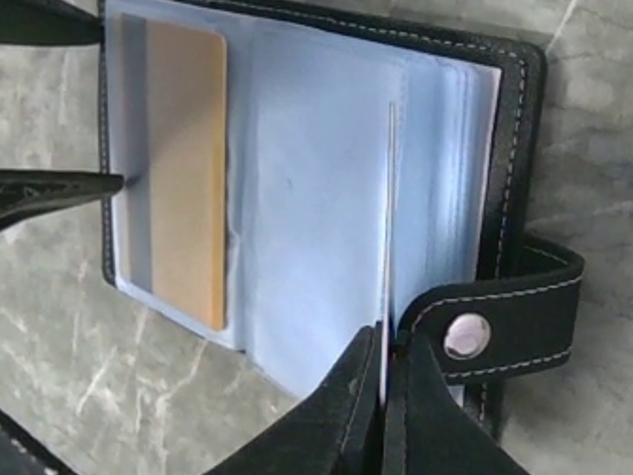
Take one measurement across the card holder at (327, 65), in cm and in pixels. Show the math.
Physical span ≈ 10.1 cm
Opposite edges: (294, 392), (360, 15)
Span in pixels = √((360 − 294)² + (392 − 15)²) = 383 px
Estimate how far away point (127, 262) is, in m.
0.26
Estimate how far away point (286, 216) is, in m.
0.21
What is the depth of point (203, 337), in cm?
26.5
